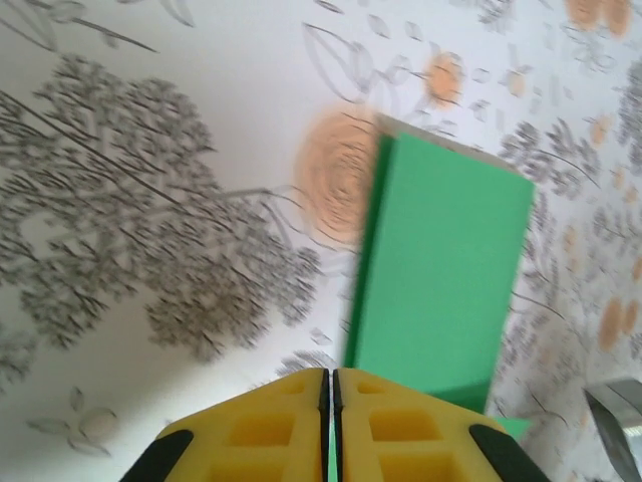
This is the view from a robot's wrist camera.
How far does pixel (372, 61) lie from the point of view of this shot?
About 119 millimeters

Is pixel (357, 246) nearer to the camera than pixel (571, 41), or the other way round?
Pixel (357, 246)

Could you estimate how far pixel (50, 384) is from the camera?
About 82 millimeters

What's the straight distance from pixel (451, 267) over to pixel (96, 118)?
About 125 millimeters

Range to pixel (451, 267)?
About 151 millimeters

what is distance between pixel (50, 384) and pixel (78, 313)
About 16 millimeters

